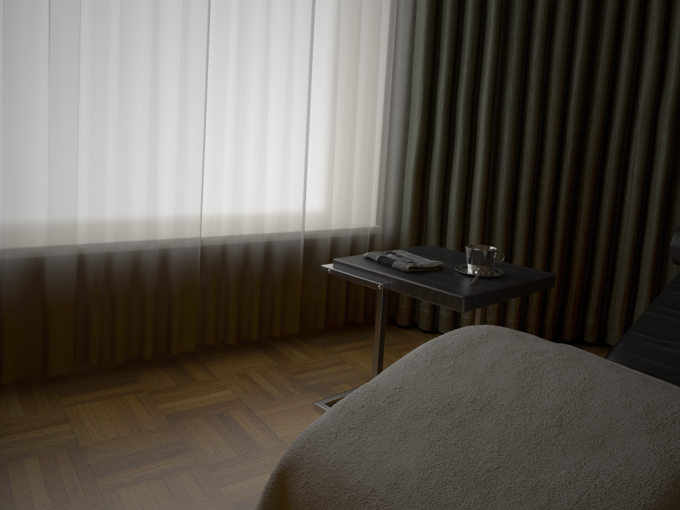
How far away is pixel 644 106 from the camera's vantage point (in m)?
2.54

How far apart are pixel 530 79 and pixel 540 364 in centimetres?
174

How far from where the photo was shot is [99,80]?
78.5 inches

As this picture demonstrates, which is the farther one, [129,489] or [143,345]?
[143,345]

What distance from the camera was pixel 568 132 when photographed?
8.54 ft

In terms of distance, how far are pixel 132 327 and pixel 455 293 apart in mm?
1275

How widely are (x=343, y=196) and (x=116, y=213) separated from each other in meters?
0.98

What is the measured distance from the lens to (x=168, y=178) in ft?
7.32

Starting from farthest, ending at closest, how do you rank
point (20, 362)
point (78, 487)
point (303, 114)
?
point (303, 114) → point (20, 362) → point (78, 487)

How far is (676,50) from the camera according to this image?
96.4 inches

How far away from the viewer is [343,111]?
260cm

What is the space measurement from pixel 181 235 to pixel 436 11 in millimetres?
1481

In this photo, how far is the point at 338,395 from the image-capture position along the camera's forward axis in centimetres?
214

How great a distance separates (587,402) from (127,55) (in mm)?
1776

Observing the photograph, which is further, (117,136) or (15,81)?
(117,136)

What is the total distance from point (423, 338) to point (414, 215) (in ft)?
1.87

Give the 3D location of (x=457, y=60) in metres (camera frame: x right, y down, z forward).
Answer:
(0.53, -0.88, 2.67)

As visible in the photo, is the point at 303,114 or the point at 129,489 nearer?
the point at 129,489

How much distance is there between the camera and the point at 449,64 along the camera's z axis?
2.60 metres

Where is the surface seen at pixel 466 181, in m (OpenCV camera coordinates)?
(0.58, -0.34, 2.71)

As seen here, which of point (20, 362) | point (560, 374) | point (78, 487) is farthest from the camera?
point (20, 362)

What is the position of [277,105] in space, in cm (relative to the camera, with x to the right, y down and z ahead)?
(-25, -61, 242)

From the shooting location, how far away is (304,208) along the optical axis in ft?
8.34
